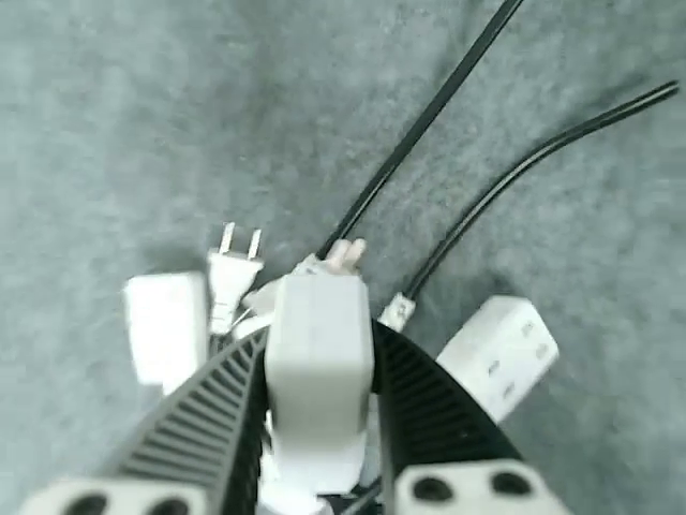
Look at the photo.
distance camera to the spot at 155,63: 19.8 cm
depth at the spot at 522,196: 18.8 cm
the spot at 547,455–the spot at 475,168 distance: 12.8 cm
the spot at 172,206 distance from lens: 21.5 cm
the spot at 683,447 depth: 19.9 cm
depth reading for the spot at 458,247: 19.9 cm
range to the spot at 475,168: 18.8 cm
